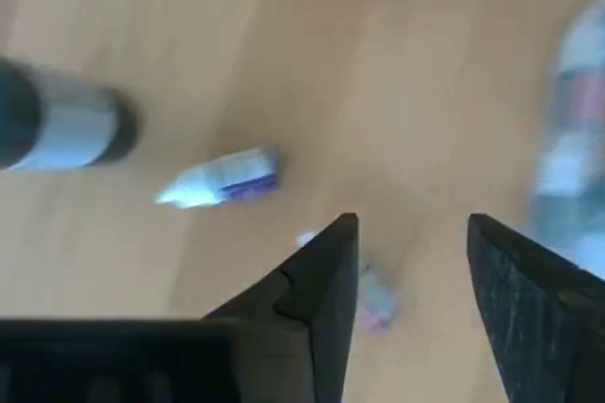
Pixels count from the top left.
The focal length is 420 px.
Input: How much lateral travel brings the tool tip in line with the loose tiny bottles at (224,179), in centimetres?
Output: Left: 6.4 cm
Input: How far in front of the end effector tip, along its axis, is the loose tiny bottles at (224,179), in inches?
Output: Around 2.1 in
